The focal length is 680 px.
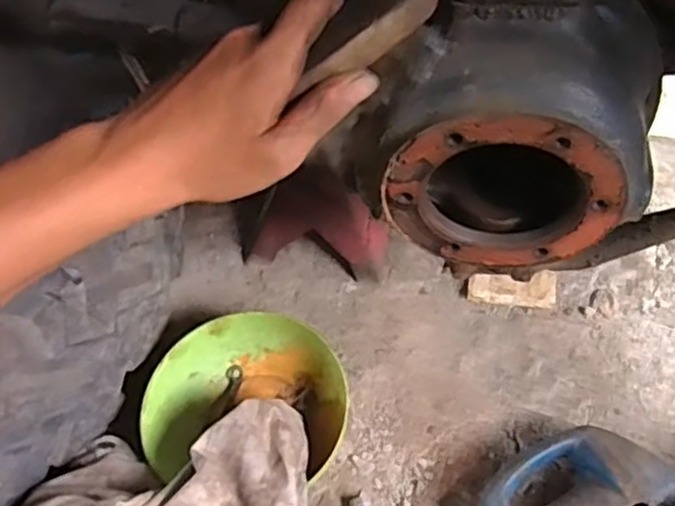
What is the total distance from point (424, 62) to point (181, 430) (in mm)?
520

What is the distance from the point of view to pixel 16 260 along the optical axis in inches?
12.79

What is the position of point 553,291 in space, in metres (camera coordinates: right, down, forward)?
(0.251, 0.045, 0.774)

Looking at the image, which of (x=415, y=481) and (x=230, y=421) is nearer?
(x=230, y=421)

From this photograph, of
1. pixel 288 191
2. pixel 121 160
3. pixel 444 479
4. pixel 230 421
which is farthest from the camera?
pixel 288 191

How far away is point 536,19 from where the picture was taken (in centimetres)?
34.8

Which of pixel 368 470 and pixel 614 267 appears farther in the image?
pixel 614 267

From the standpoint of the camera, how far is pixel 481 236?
441 mm

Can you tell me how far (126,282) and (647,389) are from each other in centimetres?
55.4

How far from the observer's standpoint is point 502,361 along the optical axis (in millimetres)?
748

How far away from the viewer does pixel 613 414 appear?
2.324 feet

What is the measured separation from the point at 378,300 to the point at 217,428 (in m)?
0.255

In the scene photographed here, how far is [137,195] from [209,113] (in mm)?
53

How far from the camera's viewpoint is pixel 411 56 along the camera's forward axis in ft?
1.144

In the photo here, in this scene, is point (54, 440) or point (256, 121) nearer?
point (256, 121)

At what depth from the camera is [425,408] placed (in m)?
0.736

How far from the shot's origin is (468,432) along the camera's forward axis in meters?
0.711

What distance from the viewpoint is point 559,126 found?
1.136 feet

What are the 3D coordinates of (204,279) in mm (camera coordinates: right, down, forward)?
(-158, 32, 846)

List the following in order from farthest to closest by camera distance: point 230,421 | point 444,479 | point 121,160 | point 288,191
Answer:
point 288,191 → point 444,479 → point 230,421 → point 121,160

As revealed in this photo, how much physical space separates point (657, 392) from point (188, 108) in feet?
2.003

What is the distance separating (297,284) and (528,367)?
0.287m

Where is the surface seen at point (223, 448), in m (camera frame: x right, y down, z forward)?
(-0.100, 0.172, 0.614)
